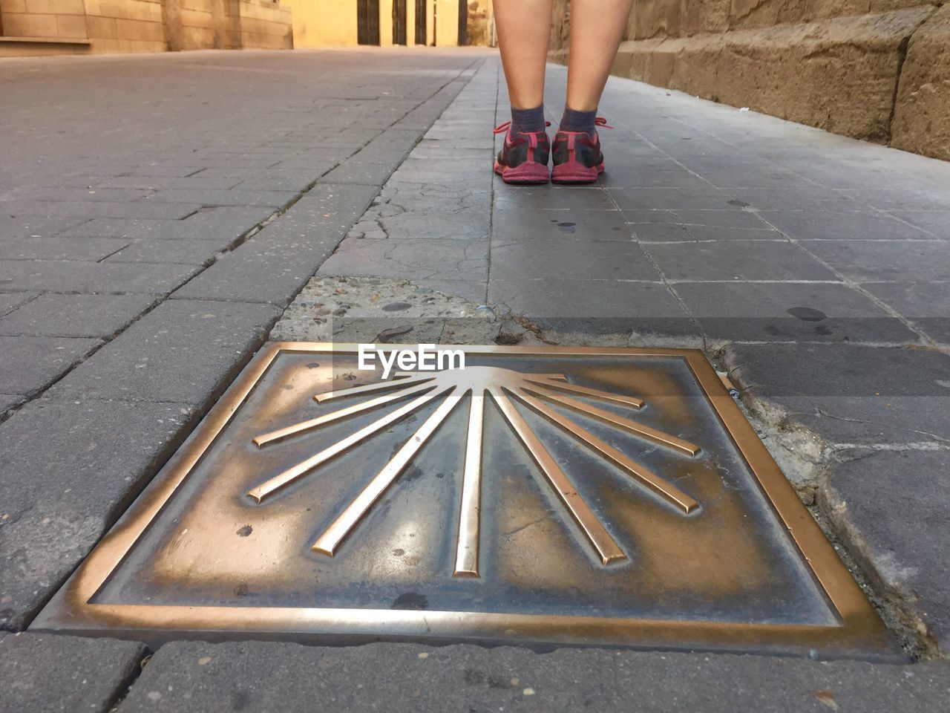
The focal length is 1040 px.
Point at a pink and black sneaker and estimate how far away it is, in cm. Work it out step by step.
Pixel: (577, 156)
Endpoints: (562, 183), (601, 116)
Size in the image = sqrt((601 - 562)^2 + (183 - 116)^2) = 78 px
Physical size ≈ 13.0 cm
Distance = focal length * physical size / size in the image = 1040 * 13.0 / 78 = 173.3 cm
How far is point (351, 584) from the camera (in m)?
0.77
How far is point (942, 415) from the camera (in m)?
0.93
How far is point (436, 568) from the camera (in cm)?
77.6
